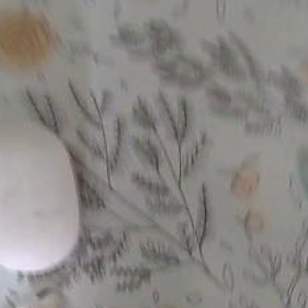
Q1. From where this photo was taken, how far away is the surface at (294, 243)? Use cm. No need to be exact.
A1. Roughly 23 centimetres from the viewpoint.

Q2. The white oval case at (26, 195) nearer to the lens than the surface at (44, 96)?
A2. yep

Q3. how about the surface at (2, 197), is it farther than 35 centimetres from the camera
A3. nope

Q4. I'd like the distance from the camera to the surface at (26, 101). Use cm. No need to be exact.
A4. The camera is 23 centimetres from the surface at (26, 101).

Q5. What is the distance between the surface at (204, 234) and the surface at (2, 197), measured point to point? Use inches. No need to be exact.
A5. 3 inches or so.

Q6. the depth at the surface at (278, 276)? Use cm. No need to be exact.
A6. It's roughly 22 centimetres from the lens.

